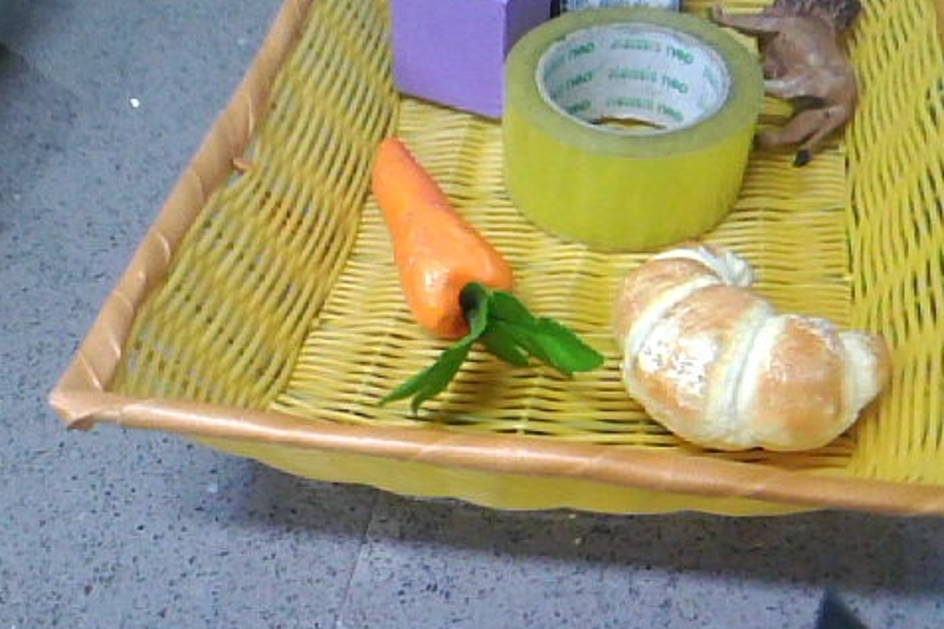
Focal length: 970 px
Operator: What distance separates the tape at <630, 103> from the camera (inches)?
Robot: It's about 18.2 in away.
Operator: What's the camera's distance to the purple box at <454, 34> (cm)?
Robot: Depth: 45.0 cm.
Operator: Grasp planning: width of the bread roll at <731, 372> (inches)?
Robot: I'd estimate 2.0 in.
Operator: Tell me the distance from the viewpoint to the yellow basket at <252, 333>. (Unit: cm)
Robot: About 35.9 cm.
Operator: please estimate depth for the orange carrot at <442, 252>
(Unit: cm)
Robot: About 35.8 cm from the camera.
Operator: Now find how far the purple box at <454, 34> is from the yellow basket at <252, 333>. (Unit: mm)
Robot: Straight line: 187 mm.
